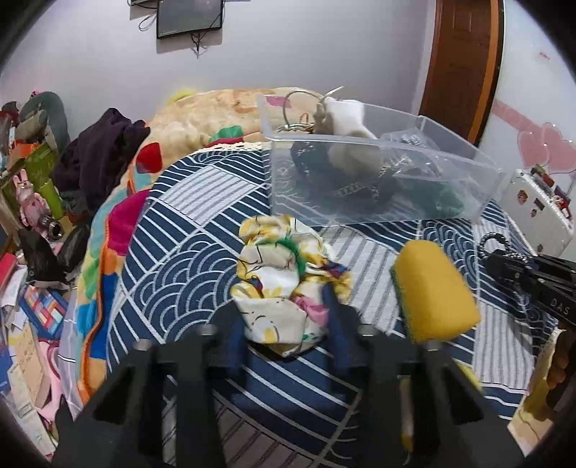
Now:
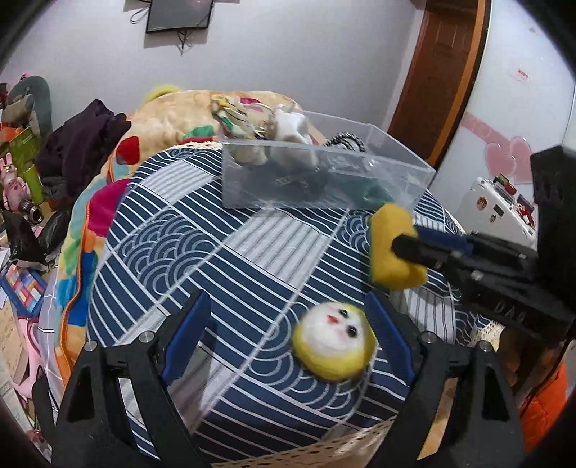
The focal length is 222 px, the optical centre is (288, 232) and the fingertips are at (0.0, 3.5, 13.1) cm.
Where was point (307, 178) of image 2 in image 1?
[375, 185]
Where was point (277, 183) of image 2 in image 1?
[341, 192]
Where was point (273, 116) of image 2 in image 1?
[323, 105]
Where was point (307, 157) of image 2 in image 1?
[375, 156]
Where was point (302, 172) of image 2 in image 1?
[365, 176]
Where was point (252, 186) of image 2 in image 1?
[309, 197]
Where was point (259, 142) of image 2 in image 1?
[320, 137]
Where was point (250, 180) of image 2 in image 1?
[306, 190]
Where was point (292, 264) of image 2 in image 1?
[376, 304]
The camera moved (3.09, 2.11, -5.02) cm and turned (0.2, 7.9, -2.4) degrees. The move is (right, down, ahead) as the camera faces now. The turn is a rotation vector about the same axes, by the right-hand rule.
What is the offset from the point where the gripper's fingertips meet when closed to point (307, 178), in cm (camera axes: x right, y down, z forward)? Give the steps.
Match in image 1: (375, 185)
Lens distortion: too large to triangulate
Depth by eye ≈ 20.5 cm
Right of the camera = (x - centre x) × depth / focal length = (307 - 288) × 20.5 / 222 = 1.8 cm
Down from the camera = (y - centre y) × depth / focal length = (178 - 232) × 20.5 / 222 = -5.0 cm
From the fingertips = (right, down, depth) - fingertips = (1.8, -5.0, 20.5) - (0.0, 3.5, 13.1) = (1.8, -8.5, 7.4) cm
If I closed now, would that point be between the fingertips? no
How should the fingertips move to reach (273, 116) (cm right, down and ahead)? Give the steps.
Match in image 1: (323, 105)
Lens distortion: too large to triangulate
Depth by eye ≈ 20.3 cm
Right of the camera ≈ -1.5 cm
Down from the camera ≈ -11.9 cm
From the fingertips = (right, down, depth) - fingertips = (-1.5, -11.9, 20.3) - (0.0, 3.5, 13.1) = (-1.5, -15.4, 7.2) cm
If I closed now, would that point be between the fingertips? no
